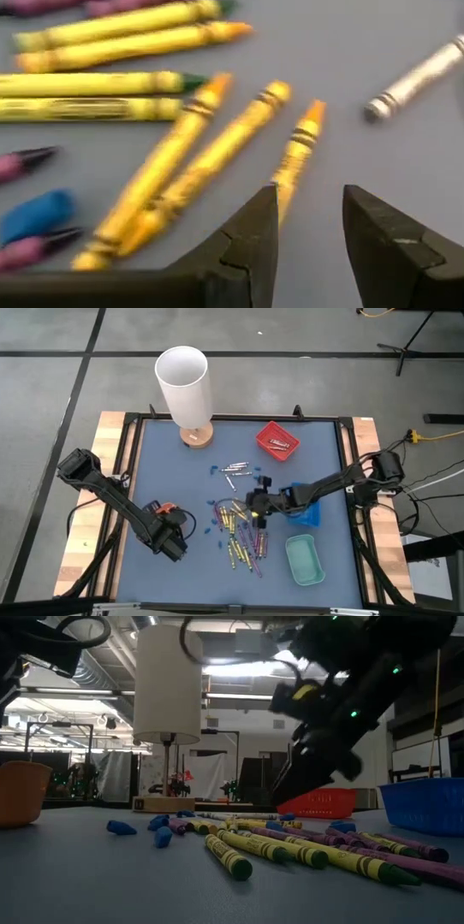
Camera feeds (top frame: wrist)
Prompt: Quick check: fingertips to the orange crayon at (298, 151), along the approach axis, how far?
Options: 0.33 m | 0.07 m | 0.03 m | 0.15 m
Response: 0.03 m

